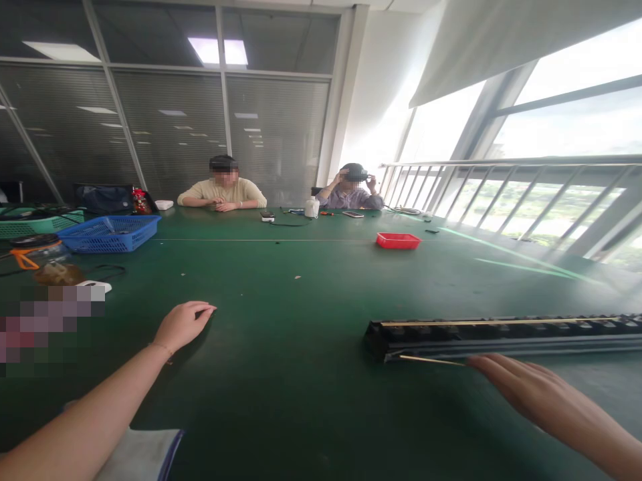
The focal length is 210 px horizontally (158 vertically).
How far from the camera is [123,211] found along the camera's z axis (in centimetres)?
109.0

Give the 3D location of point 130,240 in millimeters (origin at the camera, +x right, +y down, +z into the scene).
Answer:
(-666, 0, 621)

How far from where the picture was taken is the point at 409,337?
37.3cm

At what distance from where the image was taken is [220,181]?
4.826 ft

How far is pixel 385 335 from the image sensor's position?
356 mm

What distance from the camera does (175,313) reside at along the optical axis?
33.4 centimetres

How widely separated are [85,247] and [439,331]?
1.04m

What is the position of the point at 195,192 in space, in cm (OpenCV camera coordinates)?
(-94.7, -48.8, 144.8)

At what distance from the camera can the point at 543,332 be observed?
0.45 metres

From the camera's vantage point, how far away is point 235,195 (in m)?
1.58

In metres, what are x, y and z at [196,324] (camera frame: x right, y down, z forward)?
(-0.220, 0.198, 0.333)

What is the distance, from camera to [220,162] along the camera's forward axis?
1377 millimetres

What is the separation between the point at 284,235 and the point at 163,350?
75.2 cm

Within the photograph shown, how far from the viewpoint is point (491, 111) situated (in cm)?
168.8
